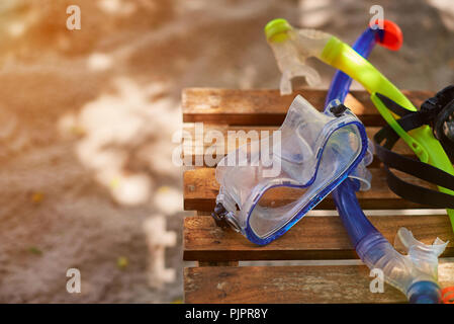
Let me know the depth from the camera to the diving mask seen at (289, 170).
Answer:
0.845 meters
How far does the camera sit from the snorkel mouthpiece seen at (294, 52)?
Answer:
1.013 meters
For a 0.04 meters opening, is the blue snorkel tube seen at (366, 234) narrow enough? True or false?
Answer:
False
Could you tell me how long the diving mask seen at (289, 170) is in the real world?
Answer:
0.192 meters
